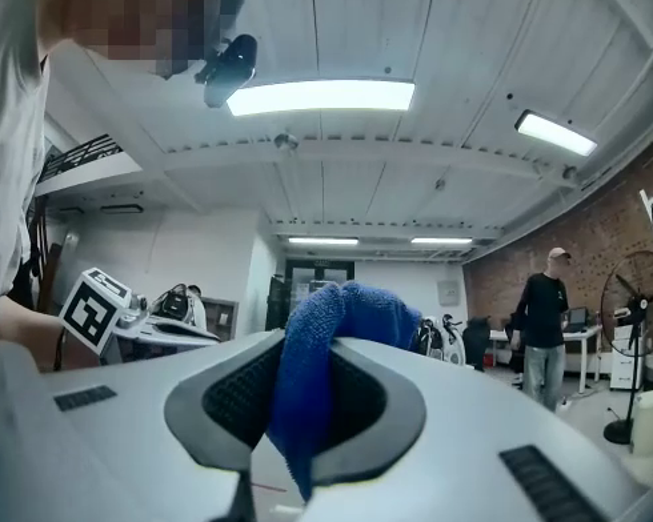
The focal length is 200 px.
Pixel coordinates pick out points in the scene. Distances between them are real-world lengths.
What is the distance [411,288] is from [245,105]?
513.1cm

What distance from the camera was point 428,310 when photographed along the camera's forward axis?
4.900m

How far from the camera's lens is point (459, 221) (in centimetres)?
355.7

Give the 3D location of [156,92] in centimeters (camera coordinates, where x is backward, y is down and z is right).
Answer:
(-102.5, -145.9, -146.6)

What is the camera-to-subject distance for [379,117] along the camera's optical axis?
154.7 centimetres

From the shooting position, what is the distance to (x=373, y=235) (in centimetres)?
376.3

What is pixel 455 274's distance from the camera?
5116mm

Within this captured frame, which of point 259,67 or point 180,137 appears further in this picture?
point 180,137

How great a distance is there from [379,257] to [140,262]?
5.151 m

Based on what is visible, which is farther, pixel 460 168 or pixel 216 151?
pixel 460 168

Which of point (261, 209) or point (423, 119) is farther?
point (261, 209)

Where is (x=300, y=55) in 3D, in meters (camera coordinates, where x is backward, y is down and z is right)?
(-0.990, -1.439, -0.138)

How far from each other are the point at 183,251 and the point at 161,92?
2424 millimetres

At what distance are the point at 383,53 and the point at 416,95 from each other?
462mm

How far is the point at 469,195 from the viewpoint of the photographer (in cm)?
266.7

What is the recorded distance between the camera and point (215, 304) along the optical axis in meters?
2.584

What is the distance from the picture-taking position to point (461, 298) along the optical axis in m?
4.952
